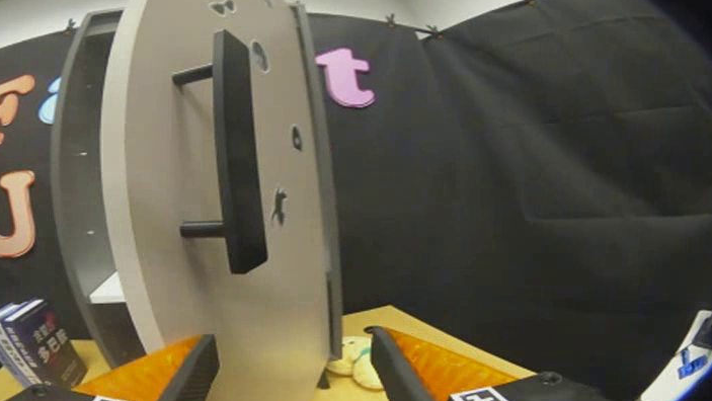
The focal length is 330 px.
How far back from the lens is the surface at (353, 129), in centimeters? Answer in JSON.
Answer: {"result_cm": 109.9}
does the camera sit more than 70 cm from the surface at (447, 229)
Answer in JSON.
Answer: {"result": true}
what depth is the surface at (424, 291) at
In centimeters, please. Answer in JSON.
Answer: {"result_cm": 117.7}
